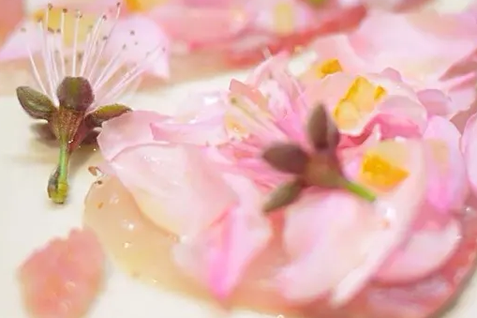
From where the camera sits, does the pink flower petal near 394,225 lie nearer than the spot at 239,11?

yes

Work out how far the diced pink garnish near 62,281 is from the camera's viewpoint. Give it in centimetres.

approximately 17.9 cm

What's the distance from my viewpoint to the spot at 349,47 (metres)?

approximately 0.205 m

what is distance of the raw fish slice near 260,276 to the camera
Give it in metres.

approximately 0.180 m

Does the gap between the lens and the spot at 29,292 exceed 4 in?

yes

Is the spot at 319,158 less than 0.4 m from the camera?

yes

